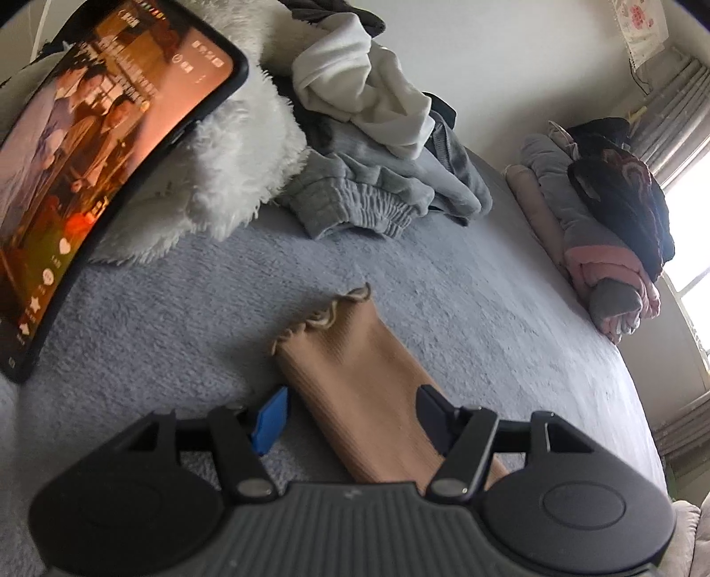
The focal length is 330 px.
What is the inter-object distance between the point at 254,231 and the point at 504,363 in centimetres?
26.3

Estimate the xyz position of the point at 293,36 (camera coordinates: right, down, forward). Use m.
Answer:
(-0.047, -0.221, 0.195)

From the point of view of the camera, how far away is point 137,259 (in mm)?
138

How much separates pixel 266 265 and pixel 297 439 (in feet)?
0.338

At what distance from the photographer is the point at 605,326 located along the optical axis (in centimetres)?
84.2

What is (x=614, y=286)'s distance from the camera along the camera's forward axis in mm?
752

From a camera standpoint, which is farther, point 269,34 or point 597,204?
point 597,204

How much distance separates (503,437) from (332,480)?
0.089m

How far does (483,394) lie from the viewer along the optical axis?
0.256 metres

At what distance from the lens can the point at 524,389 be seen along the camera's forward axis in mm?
309

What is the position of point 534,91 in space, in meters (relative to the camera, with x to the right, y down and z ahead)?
(1.043, -1.261, 1.369)

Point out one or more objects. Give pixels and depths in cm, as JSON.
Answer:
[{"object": "grey bed cover", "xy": [488, 310], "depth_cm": 35.2}, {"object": "lit phone", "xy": [89, 177], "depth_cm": 7.4}, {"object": "tan ribbed garment", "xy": [350, 368], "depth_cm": 17.7}]

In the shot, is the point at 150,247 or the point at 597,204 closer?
the point at 150,247

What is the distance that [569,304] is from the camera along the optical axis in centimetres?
70.2

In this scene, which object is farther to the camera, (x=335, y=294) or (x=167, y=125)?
(x=335, y=294)

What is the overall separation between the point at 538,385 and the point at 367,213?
0.908 feet

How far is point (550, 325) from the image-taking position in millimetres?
494

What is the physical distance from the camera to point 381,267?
268 mm
